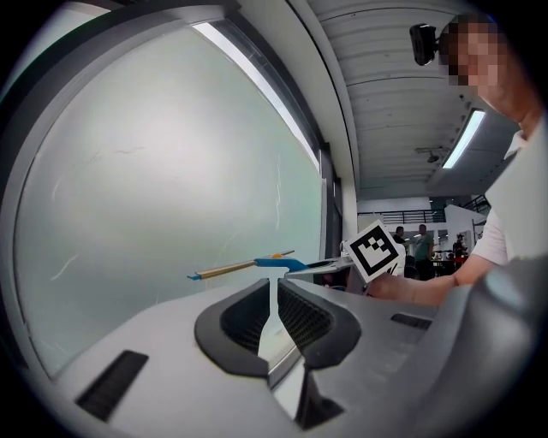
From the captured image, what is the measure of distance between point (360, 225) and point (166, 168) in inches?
93.75

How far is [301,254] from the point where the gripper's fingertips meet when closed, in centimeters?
77.9

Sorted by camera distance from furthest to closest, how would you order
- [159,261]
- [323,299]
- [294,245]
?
[294,245]
[159,261]
[323,299]

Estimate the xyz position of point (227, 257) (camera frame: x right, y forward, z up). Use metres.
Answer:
(-0.136, 0.378, -0.124)

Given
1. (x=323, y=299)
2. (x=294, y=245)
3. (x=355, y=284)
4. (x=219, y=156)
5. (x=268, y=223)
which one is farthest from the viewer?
(x=294, y=245)

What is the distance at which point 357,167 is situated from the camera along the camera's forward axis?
1958mm

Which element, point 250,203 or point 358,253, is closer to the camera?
point 358,253

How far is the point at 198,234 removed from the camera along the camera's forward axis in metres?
0.309

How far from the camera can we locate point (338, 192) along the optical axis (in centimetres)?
219.8

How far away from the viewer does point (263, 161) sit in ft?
1.777

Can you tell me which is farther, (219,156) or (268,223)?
(268,223)

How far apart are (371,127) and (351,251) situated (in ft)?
7.044

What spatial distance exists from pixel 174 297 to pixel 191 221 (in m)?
0.194

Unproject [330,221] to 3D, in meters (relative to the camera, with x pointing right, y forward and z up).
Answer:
(0.618, 1.280, -0.044)

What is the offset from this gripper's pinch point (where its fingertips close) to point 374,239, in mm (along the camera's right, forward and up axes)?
(135, 41, 24)

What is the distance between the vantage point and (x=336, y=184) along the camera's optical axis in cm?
225.6

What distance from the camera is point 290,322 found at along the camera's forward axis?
8.4 centimetres

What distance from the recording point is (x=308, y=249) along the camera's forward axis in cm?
95.0

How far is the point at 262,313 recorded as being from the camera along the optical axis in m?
0.090

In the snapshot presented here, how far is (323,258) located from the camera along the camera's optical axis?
1173mm

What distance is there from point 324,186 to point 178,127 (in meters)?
1.390

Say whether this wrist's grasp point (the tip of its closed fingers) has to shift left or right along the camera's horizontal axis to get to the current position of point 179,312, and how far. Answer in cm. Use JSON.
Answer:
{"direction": "left", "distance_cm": 5.6}

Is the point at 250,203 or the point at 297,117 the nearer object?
the point at 250,203

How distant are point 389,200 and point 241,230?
4.055 meters

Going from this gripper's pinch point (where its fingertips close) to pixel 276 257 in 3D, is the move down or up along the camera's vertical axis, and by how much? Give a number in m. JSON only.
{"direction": "down", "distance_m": 0.030}

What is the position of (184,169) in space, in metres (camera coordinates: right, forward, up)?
(-0.219, 0.280, 0.121)

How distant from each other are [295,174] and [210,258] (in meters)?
0.704
